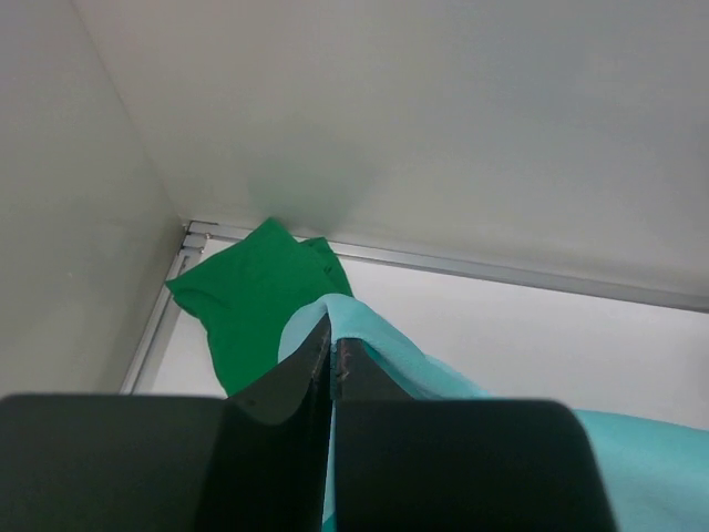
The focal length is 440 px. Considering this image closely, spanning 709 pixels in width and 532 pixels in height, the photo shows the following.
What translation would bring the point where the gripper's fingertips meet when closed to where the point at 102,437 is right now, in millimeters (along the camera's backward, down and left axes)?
(117, -4, 13)

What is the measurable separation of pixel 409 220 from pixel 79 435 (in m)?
0.642

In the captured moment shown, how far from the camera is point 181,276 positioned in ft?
2.053

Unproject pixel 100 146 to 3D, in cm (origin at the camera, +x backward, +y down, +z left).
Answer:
(-50.9, -14.5, 30.0)

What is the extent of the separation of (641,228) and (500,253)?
19.6cm

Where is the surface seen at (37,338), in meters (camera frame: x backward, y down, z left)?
(-0.451, 0.072, 0.333)

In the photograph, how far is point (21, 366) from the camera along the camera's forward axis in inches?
17.18

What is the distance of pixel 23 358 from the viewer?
0.438 meters

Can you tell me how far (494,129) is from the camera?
0.491 metres

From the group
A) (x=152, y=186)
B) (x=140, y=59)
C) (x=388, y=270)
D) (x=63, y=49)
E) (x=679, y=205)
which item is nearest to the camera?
(x=63, y=49)

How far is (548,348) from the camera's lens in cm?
65.8

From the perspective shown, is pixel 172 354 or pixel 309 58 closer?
pixel 309 58

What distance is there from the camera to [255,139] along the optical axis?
56.0cm

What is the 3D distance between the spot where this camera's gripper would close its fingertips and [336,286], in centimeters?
51.8

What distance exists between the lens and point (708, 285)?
0.698 meters

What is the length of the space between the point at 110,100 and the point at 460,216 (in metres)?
0.478

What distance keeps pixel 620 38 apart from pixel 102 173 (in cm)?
56.6

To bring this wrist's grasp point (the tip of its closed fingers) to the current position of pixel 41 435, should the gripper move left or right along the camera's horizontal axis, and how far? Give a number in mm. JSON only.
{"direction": "left", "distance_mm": 17}

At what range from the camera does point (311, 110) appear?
0.505 meters

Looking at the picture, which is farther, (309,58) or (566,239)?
(566,239)

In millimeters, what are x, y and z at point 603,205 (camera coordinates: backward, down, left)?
(-572, -85, -330)

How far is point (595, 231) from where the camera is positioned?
62.0 centimetres

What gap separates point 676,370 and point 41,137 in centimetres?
87.1

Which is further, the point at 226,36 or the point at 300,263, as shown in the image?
the point at 300,263

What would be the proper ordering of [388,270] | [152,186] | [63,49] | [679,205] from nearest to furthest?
1. [63,49]
2. [679,205]
3. [152,186]
4. [388,270]

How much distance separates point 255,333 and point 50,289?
0.828 ft

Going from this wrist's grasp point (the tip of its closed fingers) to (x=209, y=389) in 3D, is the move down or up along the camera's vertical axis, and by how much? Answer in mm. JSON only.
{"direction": "down", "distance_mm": 149}
